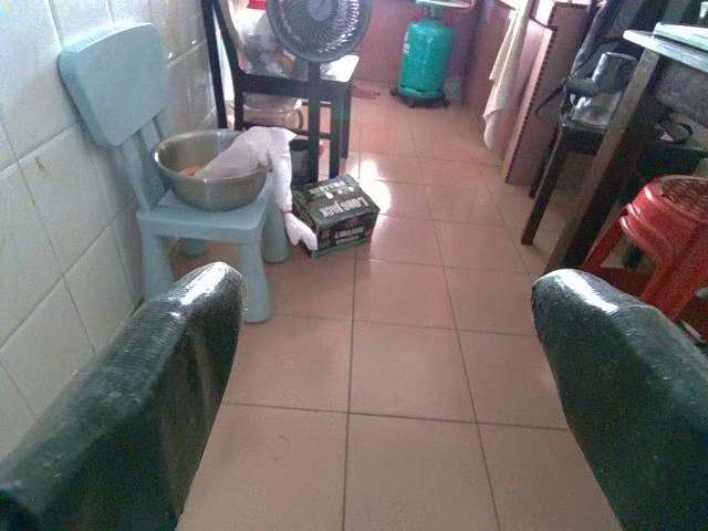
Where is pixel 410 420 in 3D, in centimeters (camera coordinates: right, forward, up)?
(11.6, 93.0, -33.0)

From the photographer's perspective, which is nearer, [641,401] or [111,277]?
[641,401]

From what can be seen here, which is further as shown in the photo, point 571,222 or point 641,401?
point 571,222

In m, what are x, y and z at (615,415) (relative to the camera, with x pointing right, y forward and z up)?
(0.041, 0.071, -0.024)

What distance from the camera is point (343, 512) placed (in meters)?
0.791

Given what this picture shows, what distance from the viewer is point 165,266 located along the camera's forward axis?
1046 mm

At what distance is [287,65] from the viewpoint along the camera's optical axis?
1.367m

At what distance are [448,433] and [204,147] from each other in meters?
0.849

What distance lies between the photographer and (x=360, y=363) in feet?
3.385

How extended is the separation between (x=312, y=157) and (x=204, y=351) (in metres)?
1.349

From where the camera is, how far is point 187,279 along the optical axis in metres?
0.083

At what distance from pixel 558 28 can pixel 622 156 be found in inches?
29.40

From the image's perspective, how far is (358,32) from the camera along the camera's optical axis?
105.6 centimetres

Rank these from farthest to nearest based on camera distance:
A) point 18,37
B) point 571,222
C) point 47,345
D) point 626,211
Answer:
point 571,222 > point 626,211 > point 47,345 > point 18,37

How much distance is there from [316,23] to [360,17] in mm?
102

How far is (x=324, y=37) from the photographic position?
41.85 inches

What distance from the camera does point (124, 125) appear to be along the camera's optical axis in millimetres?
884

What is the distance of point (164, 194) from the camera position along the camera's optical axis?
102.6 cm

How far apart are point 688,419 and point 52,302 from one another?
3.037ft

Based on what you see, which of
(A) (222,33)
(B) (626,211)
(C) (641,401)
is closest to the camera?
(C) (641,401)

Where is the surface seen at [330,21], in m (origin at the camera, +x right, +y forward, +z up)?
(-0.058, 1.045, 0.558)

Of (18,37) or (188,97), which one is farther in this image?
(188,97)

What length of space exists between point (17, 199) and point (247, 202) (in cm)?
43.1
